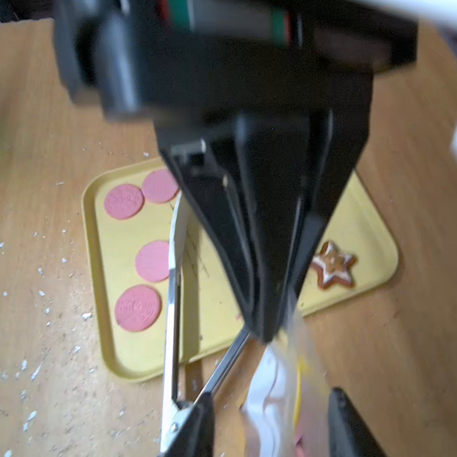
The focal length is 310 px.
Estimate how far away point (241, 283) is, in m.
0.106
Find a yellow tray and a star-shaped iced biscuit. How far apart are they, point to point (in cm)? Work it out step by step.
Yellow tray: pixel (366, 225), depth ~ 34.9 cm
Star-shaped iced biscuit: pixel (333, 263), depth ~ 31.8 cm
Gap across the image ~ 5.7 cm
Depth gap = 34.9 - 31.8 = 3.1 cm
Straight-line distance = sqrt(gap across the image**2 + depth gap**2) = sqrt(5.7**2 + 3.1**2) = 6.5 cm
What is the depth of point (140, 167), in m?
0.363
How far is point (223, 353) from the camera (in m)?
0.288
